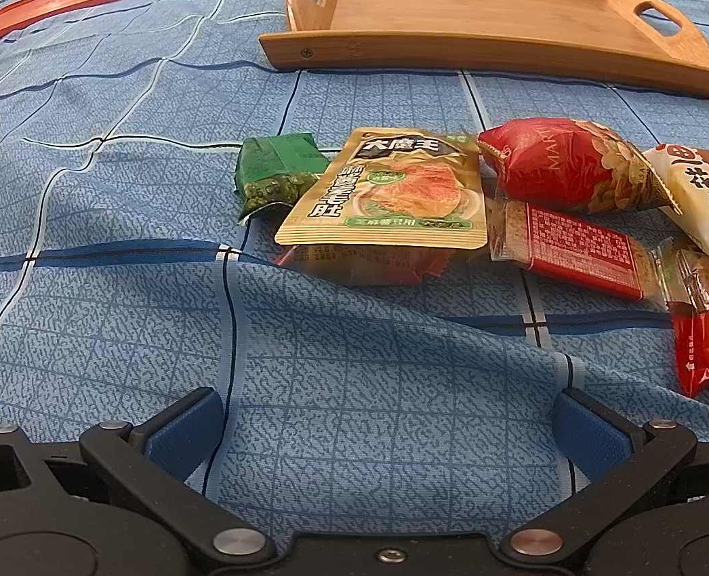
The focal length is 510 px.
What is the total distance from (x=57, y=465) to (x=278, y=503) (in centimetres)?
6.7

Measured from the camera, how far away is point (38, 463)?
73 millimetres

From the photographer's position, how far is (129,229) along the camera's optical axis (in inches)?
7.08

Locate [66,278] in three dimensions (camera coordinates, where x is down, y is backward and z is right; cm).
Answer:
(-0.3, -18.3, -11.8)

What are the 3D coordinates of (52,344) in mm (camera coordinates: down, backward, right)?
(21, -162, -111)

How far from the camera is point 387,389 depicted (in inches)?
5.93

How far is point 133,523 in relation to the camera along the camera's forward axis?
0.203 feet

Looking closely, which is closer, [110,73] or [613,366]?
[613,366]

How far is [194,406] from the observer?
12.1 cm

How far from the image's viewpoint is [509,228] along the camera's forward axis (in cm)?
17.3

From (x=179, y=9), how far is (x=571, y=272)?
17.92 inches

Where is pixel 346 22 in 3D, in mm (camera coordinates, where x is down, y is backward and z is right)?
(-212, -366, -10)

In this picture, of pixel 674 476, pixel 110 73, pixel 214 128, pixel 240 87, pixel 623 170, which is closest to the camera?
pixel 674 476

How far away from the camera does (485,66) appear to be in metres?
0.307

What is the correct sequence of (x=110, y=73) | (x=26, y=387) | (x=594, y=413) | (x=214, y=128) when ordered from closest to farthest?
(x=594, y=413) → (x=26, y=387) → (x=214, y=128) → (x=110, y=73)

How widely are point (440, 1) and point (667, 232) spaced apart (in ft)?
1.062

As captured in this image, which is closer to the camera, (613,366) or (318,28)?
(613,366)

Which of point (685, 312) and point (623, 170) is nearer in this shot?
point (685, 312)

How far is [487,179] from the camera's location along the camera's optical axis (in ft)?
0.632

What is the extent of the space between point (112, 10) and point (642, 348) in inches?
24.22

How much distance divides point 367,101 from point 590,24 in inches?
10.61

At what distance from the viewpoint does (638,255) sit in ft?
0.576

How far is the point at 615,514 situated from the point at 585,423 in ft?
0.170
